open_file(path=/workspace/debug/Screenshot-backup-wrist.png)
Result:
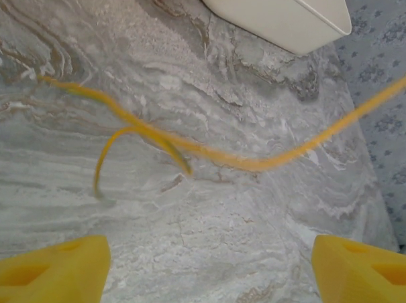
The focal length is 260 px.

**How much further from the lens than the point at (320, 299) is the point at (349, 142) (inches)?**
6.7

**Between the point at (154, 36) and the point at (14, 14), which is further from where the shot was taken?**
point at (154, 36)

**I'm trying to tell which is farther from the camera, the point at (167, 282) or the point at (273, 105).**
point at (273, 105)

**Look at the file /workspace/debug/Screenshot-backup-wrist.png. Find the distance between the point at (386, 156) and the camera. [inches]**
21.7

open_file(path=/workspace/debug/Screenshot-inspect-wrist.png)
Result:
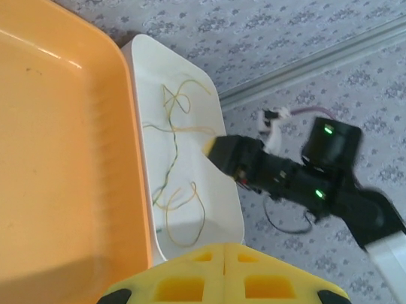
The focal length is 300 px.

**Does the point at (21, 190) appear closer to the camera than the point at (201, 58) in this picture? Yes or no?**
yes

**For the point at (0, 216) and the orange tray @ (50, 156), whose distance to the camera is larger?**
orange tray @ (50, 156)

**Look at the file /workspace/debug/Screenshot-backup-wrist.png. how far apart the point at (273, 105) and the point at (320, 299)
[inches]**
9.3

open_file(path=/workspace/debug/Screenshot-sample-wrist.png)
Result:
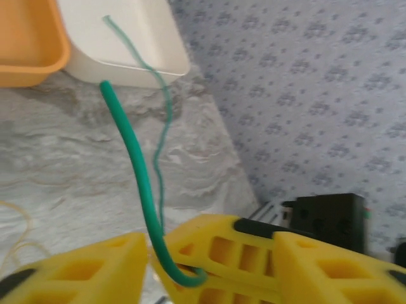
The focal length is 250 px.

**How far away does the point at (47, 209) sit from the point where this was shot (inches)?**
12.8

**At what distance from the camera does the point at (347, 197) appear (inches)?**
4.8

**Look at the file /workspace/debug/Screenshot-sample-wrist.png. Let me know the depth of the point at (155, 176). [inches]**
18.4

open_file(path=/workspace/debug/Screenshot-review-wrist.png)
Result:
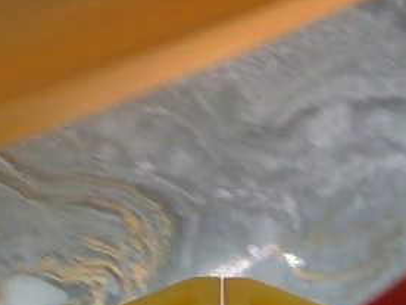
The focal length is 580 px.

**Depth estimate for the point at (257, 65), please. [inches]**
8.7

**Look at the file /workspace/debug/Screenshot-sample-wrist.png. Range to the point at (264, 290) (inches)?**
3.9

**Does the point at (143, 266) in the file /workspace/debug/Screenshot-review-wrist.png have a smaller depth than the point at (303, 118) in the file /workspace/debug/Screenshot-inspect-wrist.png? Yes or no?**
yes

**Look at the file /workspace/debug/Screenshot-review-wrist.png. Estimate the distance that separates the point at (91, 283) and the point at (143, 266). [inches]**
0.7

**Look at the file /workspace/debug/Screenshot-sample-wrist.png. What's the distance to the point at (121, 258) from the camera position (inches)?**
2.7

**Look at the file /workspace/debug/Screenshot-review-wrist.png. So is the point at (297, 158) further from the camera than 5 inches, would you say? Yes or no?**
yes

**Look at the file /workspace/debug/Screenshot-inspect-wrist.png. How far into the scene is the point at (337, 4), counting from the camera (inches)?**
20.1

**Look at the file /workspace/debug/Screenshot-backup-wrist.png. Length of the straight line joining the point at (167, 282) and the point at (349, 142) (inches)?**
16.2

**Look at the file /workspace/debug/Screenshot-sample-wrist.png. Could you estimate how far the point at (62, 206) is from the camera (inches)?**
13.3

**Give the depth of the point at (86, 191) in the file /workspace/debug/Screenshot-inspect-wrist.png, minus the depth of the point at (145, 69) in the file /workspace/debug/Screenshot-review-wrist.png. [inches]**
10.4

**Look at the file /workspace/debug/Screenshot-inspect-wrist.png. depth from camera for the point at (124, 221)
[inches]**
14.8

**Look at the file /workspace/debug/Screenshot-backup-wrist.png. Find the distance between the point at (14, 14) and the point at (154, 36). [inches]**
4.2

